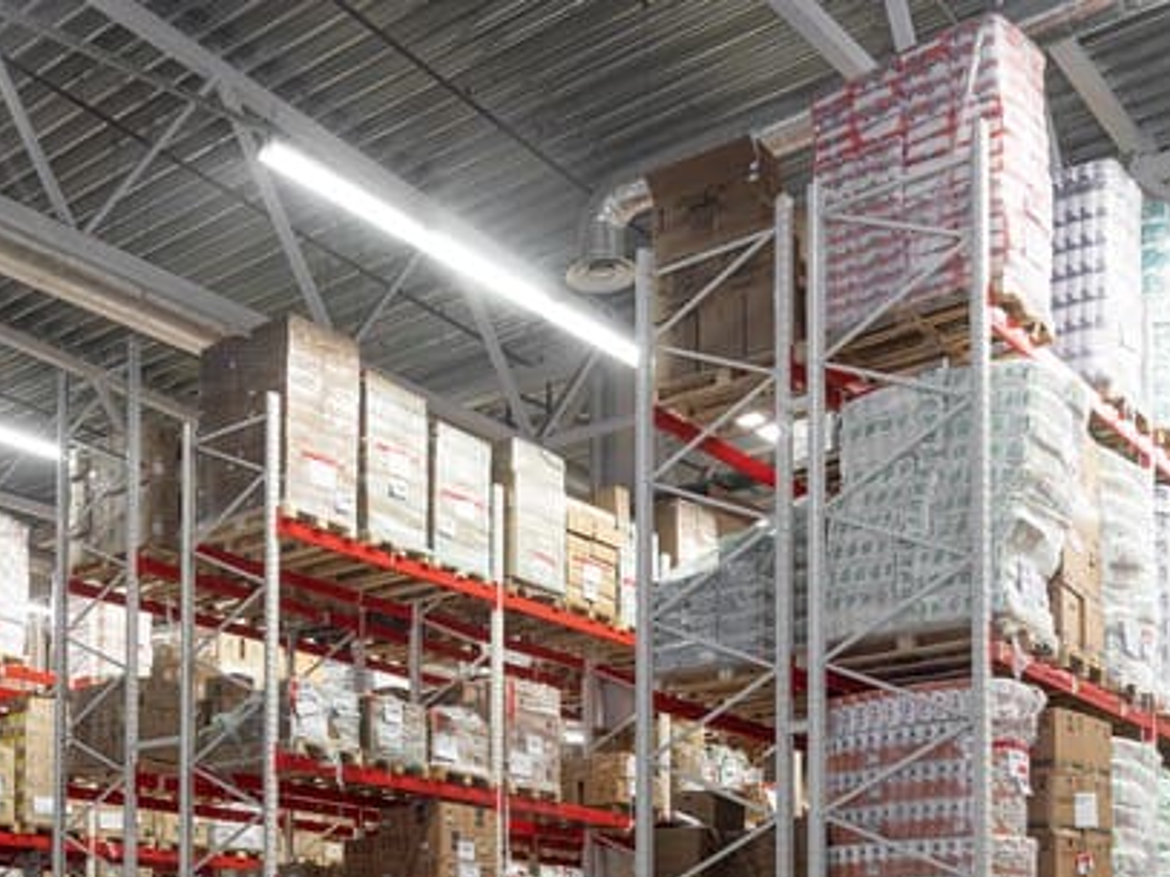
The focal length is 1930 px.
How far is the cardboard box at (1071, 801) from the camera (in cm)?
853.9
